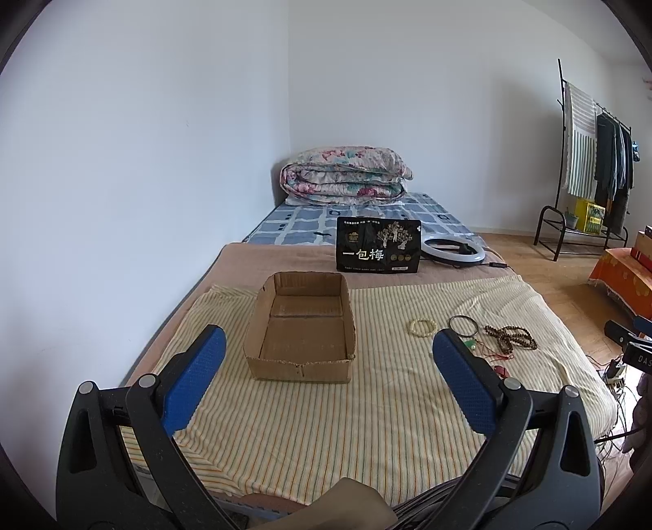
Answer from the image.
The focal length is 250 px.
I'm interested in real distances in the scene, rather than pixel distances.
- distance between pixel (369,263) and pixel (231,168): 600 mm
- distance between pixel (300,239) and pixel (134,189): 624 mm
- distance between pixel (147,268) and pixel (166,356): 194 mm
- relative depth pixel (369,263) wrt pixel (192,338): 238 mm
- camera depth of pixel (231,168): 840 mm
- depth to pixel (166,356): 394 mm
- d_depth(pixel (300,239), pixel (134,189)): 548 mm
- depth of pixel (147,268): 446 mm
